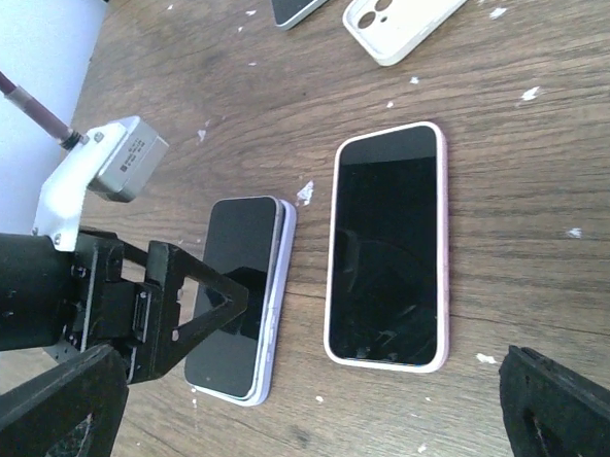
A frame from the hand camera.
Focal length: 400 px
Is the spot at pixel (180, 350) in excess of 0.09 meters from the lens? Yep
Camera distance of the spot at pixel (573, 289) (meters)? 0.194 meters
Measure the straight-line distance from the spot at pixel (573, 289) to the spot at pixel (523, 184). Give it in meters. 0.061 meters
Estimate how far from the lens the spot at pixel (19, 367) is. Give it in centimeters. 51.6 centimeters
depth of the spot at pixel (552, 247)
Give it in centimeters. 20.3 centimeters
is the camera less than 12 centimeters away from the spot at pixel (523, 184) Nope
